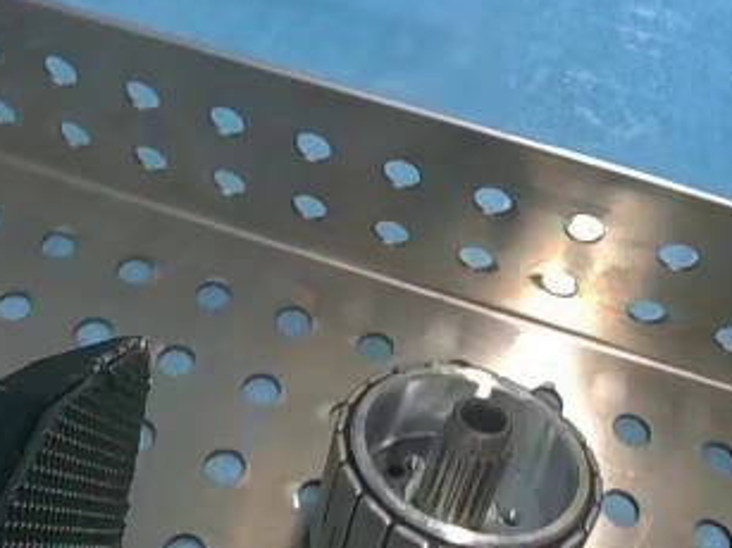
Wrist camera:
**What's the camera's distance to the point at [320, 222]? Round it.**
16 cm.

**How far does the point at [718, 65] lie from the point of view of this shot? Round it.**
21 cm.

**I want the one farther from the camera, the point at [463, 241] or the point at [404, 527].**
The point at [463, 241].

